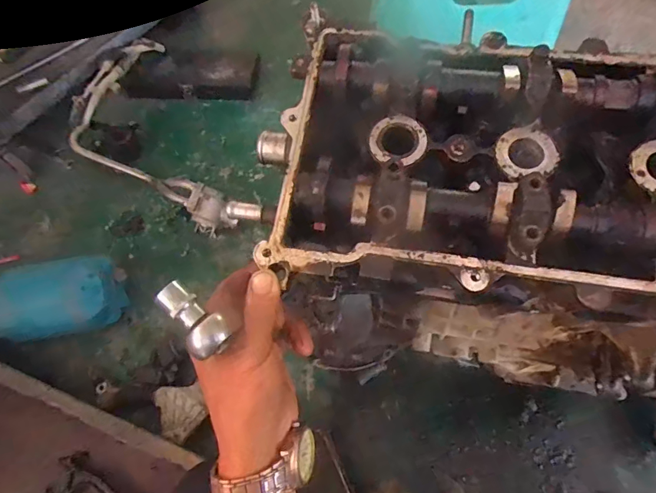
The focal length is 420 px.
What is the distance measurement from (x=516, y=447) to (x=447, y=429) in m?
0.11

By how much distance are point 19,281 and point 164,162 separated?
1.249ft

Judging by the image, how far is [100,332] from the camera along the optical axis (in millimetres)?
732

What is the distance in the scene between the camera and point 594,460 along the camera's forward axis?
2.123 feet

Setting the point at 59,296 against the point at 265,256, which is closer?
the point at 265,256

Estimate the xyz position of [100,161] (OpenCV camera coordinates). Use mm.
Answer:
(-483, -181, 898)

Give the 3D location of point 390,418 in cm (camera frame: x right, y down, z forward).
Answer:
(10.4, 28.4, 69.8)

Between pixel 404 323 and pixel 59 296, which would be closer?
pixel 404 323

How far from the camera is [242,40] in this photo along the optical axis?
4.073 ft

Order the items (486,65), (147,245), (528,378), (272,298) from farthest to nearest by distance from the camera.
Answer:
(147,245)
(528,378)
(486,65)
(272,298)

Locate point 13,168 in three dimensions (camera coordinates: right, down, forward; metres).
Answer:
(-0.676, -0.168, 0.907)

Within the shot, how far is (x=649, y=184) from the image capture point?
27.6 cm

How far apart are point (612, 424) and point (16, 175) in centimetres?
122.8

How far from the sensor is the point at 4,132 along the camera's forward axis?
34.90 inches

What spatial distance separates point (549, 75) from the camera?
0.28m

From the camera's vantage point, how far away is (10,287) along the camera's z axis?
2.221 ft

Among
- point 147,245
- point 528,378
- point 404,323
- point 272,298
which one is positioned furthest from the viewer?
point 147,245

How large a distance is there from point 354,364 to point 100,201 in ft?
2.15

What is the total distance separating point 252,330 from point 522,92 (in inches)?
9.32

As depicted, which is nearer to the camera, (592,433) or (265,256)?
(265,256)

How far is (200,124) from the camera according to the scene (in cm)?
100.4

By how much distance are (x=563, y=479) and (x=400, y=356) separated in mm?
300

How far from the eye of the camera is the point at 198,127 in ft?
3.28
